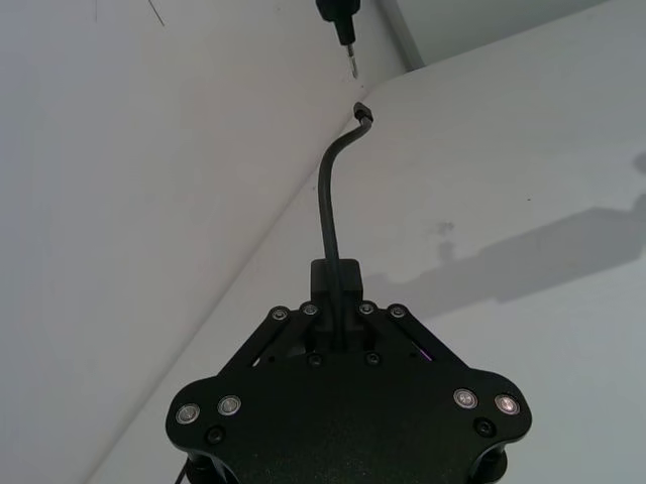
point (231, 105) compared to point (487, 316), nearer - point (487, 316)
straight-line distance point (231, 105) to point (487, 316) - 19.6 inches
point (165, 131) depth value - 21.2 inches
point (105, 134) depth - 18.7 inches
